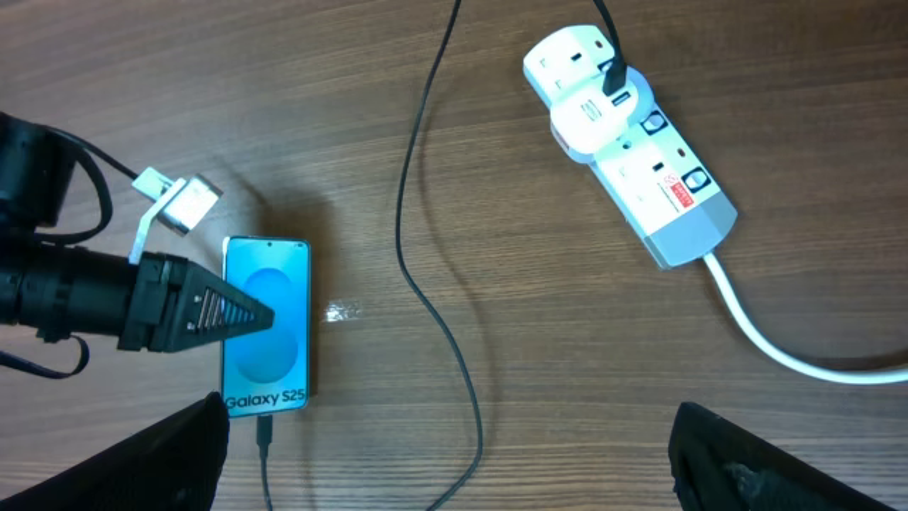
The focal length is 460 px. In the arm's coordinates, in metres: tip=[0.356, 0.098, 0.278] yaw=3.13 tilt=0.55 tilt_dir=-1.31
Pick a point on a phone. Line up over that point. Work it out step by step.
Phone: pixel (266, 261)
Where the gripper would land: (508, 332)
Offset right in the picture ~ -0.197 m
Offset up in the picture ~ 0.056 m
Picture right, in the arm's axes = (cos(yaw), sin(yaw)) = (cos(3.13), sin(3.13)) = (-1.000, 0.012)
Picture up, in the arm's axes = (-sin(yaw), cos(yaw)) = (-0.012, -1.000)
Move = offset right * picture right + offset up * picture up = -0.197 * (-1.000, 0.012) + 0.056 * (-0.012, -1.000) = (0.196, -0.058) m
Goal = tip + move = (0.356, 0.098) + (0.196, -0.058) = (0.552, 0.040) m
Distance to move = sqrt(0.196**2 + (-0.058)**2) = 0.204 m
Lined up before moving (within 0.02 m)? 0.204 >= 0.02, so no
